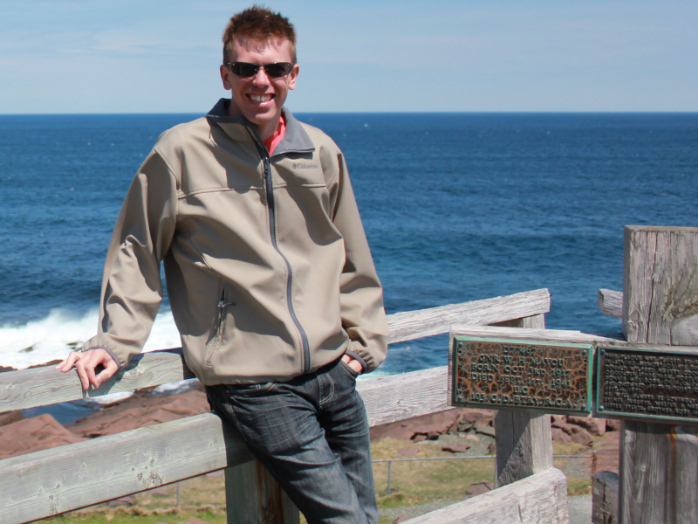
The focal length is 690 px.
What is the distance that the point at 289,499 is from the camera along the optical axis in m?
2.71

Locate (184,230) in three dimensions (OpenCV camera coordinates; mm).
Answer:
(-580, -112, 2412)

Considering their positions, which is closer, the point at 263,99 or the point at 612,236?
the point at 263,99

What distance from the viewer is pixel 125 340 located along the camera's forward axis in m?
2.28

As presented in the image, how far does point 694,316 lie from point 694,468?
0.64 m

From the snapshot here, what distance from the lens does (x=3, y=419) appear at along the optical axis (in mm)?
12607

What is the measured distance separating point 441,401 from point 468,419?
1023cm

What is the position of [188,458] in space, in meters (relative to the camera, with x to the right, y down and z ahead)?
(-0.56, 0.69, 2.40)

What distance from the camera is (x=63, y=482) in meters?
2.13

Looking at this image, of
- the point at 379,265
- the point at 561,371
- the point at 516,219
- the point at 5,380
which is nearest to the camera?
the point at 5,380

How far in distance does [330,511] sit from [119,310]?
3.29 ft

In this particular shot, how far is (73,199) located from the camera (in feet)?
169

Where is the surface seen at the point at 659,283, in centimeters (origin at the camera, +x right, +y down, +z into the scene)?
(126, 9, 282)

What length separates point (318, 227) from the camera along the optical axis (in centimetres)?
255

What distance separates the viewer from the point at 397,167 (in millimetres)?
78298

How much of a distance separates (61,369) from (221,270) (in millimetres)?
608

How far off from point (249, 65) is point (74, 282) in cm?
2666

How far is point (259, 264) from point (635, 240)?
1.56 m

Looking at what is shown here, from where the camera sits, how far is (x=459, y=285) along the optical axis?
1076 inches

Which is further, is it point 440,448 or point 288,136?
point 440,448

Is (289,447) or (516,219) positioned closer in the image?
(289,447)

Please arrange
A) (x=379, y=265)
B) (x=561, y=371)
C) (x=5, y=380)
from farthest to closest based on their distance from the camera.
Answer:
(x=379, y=265), (x=561, y=371), (x=5, y=380)

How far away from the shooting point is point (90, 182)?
62.1 metres
